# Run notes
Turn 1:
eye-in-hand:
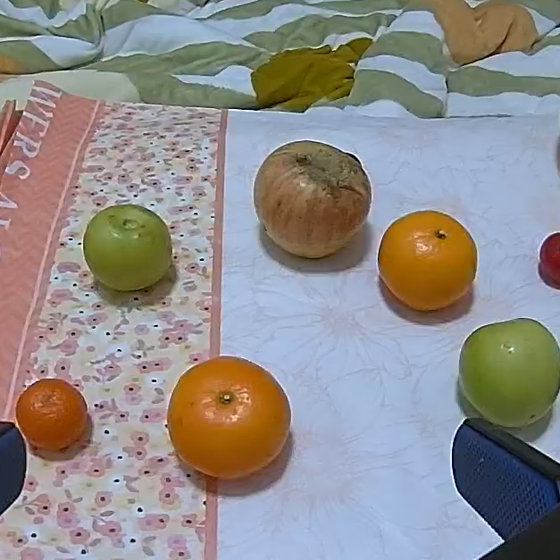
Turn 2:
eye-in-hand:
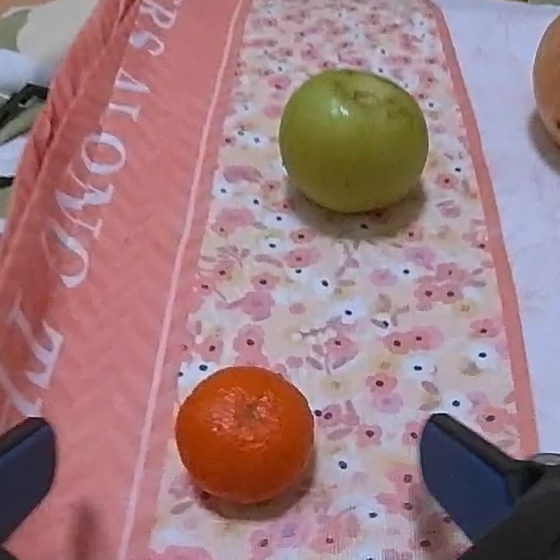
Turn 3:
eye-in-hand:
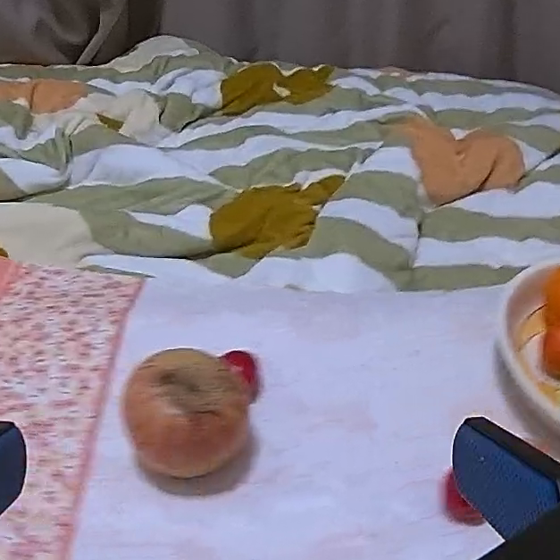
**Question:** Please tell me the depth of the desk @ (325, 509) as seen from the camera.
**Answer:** 350 mm.

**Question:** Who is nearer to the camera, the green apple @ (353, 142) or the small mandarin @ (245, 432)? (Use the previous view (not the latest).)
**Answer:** The small mandarin.

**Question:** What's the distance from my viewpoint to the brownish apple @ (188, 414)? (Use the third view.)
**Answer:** 337 mm.

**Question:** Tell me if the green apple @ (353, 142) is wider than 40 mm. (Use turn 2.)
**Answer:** Yes.

